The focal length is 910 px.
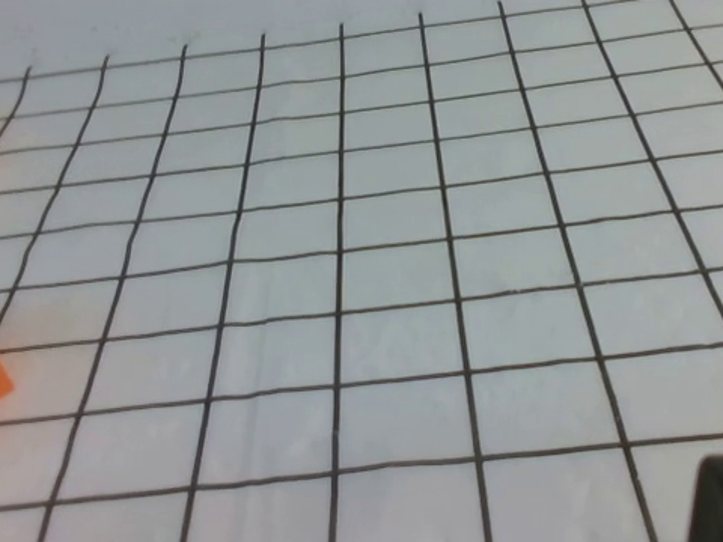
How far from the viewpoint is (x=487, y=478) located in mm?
283

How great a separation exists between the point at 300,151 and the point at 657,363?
195 millimetres

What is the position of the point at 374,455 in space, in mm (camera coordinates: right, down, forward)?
(4, 60, 295)

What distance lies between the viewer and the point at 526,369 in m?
0.31

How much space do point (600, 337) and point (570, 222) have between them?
2.53 inches

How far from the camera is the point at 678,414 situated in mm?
292

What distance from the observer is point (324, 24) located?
1.678 feet

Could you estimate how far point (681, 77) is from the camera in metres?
0.43

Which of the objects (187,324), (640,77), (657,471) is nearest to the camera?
(657,471)

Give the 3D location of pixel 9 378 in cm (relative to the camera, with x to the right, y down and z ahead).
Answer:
(-12.6, 3.9, 33.2)

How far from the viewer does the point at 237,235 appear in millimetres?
385

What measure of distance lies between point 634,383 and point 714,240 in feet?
0.26

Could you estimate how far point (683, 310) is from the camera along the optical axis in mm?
325

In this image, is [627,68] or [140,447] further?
[627,68]

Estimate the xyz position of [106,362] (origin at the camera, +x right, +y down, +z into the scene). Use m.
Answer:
(-0.094, 0.034, 0.341)

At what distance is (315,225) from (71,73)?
0.20m

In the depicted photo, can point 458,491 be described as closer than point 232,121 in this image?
Yes

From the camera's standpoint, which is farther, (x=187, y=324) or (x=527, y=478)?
(x=187, y=324)

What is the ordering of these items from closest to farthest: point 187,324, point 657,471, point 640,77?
point 657,471 → point 187,324 → point 640,77

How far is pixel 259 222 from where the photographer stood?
39.0cm

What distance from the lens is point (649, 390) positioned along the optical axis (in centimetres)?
30.0

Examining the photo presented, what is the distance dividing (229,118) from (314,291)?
0.14 metres

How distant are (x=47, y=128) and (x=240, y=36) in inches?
4.63
